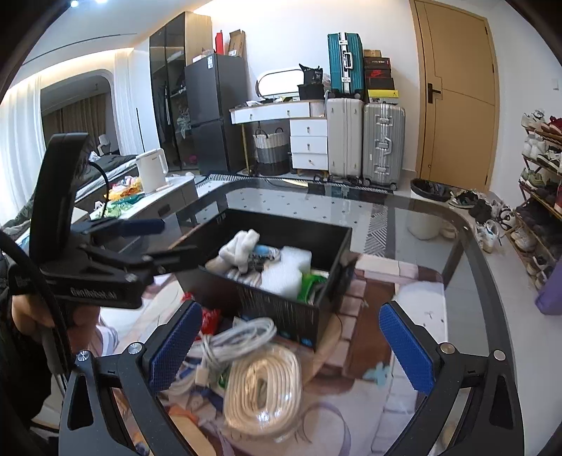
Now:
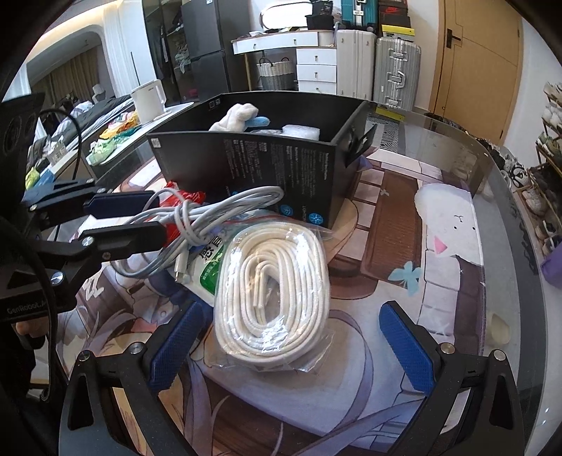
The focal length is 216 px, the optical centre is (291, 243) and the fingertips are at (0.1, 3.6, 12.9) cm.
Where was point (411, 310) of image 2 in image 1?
[379, 398]
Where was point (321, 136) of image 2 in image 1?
[313, 259]
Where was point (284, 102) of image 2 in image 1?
[282, 227]
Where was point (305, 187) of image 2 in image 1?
[298, 324]
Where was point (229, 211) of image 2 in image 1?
[240, 350]
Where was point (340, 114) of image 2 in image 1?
[329, 238]
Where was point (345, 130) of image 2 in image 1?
[331, 275]
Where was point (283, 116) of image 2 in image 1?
[282, 238]
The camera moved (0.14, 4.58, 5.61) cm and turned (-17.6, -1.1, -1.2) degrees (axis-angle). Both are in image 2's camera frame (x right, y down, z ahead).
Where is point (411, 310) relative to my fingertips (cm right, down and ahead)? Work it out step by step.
Match in image 1: (379, 398)
Lens distortion: too large to triangulate
Depth by eye ≈ 11.6 cm
Right of the camera ≈ 7.5 cm
Down from the camera ≈ 4.2 cm
Offset = (right, down, depth) - fingertips = (7.5, 4.2, 11.6) - (0.1, 3.6, 12.9) = (7.4, 0.6, -1.3) cm
Would closing now pinch that exact spot? no
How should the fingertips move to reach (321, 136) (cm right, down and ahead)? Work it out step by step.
Match in image 1: (313, 259)
Lens distortion: too large to triangulate
Depth by eye ≈ 20.4 cm
Right of the camera ≈ 3.1 cm
Down from the camera ≈ -11.1 cm
Offset = (right, down, depth) - fingertips = (3.1, -11.1, 20.4) - (0.1, 3.6, 12.9) = (3.0, -14.7, 7.5) cm
Would closing now pinch that exact spot? no
